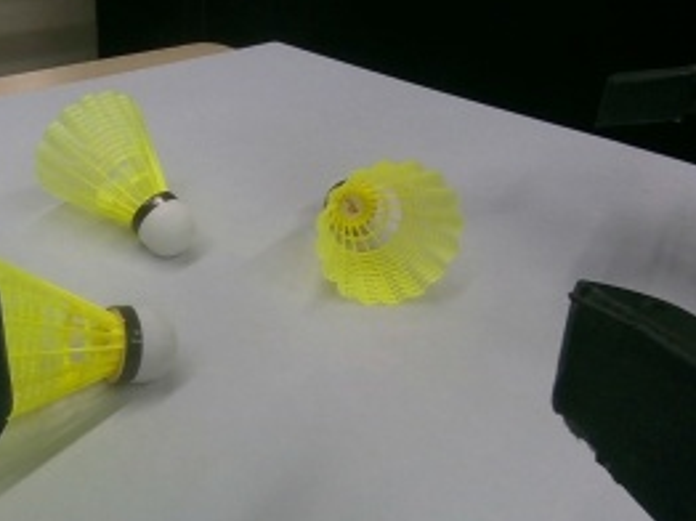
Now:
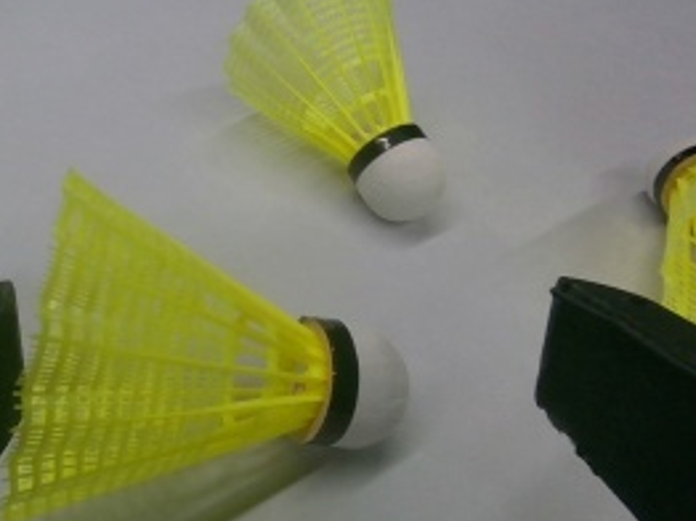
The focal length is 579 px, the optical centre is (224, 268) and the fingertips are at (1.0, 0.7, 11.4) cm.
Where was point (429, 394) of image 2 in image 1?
[196, 347]
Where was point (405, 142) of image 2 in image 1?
[163, 203]
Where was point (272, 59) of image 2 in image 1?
[68, 163]
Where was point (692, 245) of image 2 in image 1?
[346, 240]
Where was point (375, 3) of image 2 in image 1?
[130, 120]
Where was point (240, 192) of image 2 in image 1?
[60, 255]
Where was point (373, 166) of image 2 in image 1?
[145, 221]
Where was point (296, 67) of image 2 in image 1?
[85, 166]
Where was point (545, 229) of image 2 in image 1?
[267, 247]
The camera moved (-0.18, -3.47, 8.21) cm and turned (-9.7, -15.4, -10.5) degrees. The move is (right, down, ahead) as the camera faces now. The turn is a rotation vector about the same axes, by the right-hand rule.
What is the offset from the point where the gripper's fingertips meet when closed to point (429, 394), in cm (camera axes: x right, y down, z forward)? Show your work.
Same point in image 1: (196, 347)
Lens distortion: small
Without the rotation = (196, 347) rotated by (9.7, 15.4, 10.5) degrees = (348, 257)
Parallax in y = 257 - 394 = -137 px
Pixels from centre = 257 - 268 = -11 px
Depth = (focal length * move down - pixels from centre * move ahead) / parallax = (579 * (-3.47) - (-11) * 8.21) / (-137) = (-2009.13 - (-90.31)) / (-137) = -1918.82 / (-137) = 14.0 cm
Right of the camera = (x - centre x) * depth / focal length = (429 - 224) * 14.0 / 579 = 5.0 cm
Down from the camera = (y - centre y) * depth / focal length = (394 - 268) * 14.0 / 579 = 3.0 cm
Offset = (right, down, depth) - fingertips = (5.0, 3.0, 14.0) - (1.0, 0.7, 11.4) = (4.0, 2.3, 2.6) cm
Between the fingers? no
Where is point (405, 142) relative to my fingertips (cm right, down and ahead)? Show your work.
Same point in image 1: (163, 203)
Lens distortion: small
Without the rotation = (163, 203) rotated by (9.7, 15.4, 10.5) degrees = (343, 104)
Parallax in x = 343 - 405 = -62 px
Pixels from centre = 343 - 224 = 119 px
Depth = (focal length * move right - pixels from centre * move ahead) / parallax = (579 * (-0.18) - 119 * 8.21) / (-62) = (-104.22 - 976.99) / (-62) = -1081.21 / (-62) = 17.4 cm
Right of the camera = (x - centre x) * depth / focal length = (405 - 224) * 17.4 / 579 = 5.4 cm
Down from the camera = (y - centre y) * depth / focal length = (142 - 268) * 17.4 / 579 = -3.8 cm
Offset = (right, down, depth) - fingertips = (5.4, -3.8, 17.4) - (1.0, 0.7, 11.4) = (4.4, -4.5, 6.0) cm
Between the fingers? no
